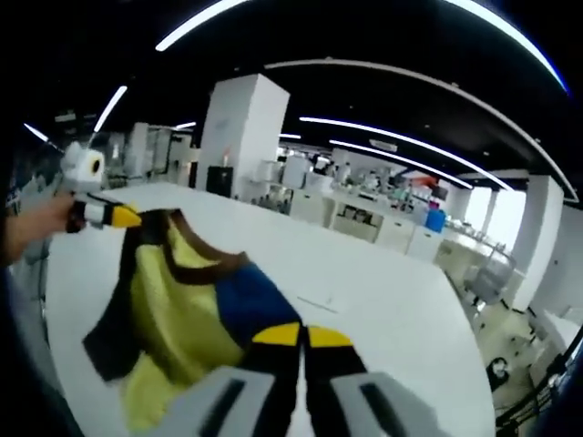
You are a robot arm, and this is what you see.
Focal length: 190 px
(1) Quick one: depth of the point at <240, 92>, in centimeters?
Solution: 235
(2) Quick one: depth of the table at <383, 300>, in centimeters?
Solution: 49
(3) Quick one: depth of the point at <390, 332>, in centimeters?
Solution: 37
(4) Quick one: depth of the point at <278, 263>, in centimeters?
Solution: 59
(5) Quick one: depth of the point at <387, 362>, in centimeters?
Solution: 29
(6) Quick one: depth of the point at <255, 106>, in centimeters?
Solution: 247
